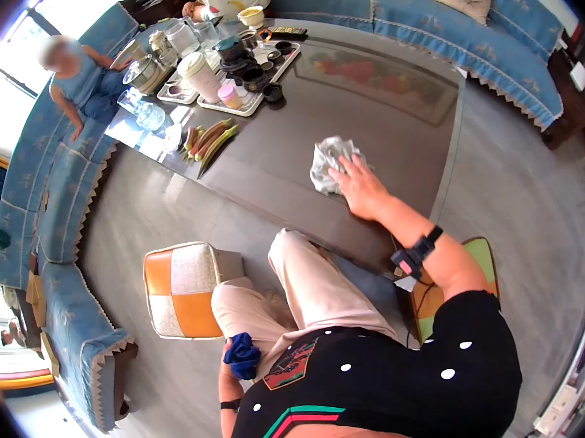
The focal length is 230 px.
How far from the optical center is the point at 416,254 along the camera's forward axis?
371 mm

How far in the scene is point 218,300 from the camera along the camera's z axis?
0.596m

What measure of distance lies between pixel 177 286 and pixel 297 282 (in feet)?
1.465

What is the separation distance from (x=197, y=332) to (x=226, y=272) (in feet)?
0.886

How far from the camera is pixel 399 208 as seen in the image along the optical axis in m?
0.399

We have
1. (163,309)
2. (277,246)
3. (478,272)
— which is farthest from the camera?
(163,309)

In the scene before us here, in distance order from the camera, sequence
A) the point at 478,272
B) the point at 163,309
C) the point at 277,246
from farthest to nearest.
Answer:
1. the point at 163,309
2. the point at 277,246
3. the point at 478,272

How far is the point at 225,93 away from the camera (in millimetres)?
543

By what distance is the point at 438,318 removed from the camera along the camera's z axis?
48.2 cm

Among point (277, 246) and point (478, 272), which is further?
point (277, 246)

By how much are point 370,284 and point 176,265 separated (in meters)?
0.773

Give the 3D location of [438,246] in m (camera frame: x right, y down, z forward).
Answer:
(0.259, 0.048, 0.338)

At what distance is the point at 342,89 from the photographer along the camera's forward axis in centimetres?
165.7

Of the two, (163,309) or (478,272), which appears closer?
(478,272)

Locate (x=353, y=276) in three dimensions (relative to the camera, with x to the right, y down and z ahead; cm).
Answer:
(26.3, 25.0, 92.4)

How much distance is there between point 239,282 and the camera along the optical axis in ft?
2.786

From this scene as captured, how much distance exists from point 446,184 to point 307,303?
18.53 inches

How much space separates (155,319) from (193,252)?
0.345m

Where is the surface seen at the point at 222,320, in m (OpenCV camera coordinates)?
(-0.201, 0.287, 0.573)

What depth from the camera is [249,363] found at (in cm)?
45.8

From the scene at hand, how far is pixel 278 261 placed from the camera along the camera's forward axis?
55.7 cm

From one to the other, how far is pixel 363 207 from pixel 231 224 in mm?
788
